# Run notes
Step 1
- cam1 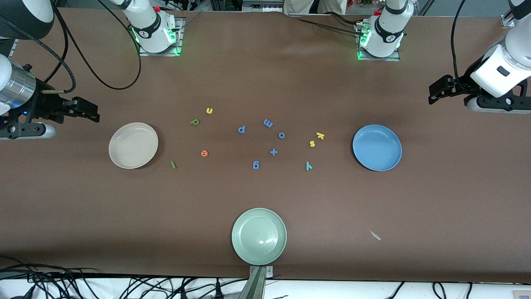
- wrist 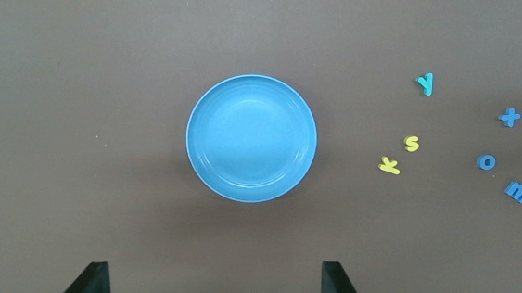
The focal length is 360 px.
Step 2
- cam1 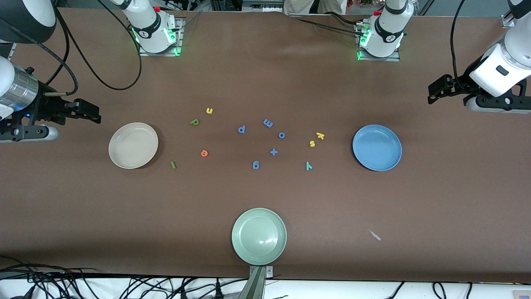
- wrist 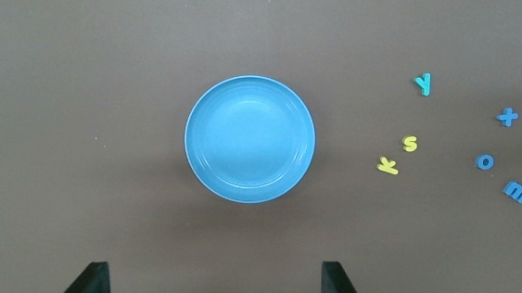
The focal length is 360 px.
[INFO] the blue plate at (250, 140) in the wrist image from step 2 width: 20 cm
